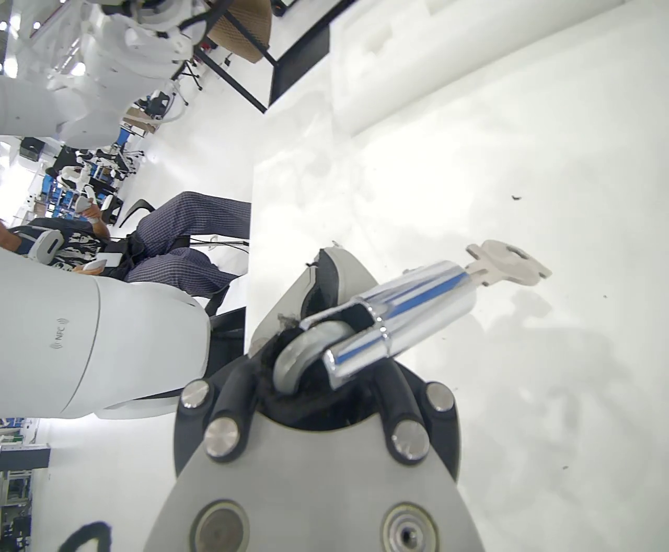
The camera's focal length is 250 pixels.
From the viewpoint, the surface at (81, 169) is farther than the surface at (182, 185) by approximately 166 cm.
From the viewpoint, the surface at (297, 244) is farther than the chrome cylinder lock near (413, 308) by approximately 27 cm.
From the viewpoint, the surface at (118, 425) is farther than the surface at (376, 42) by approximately 178 cm.
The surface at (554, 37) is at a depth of 20 cm.
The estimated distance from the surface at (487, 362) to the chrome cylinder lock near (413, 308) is 15 cm.
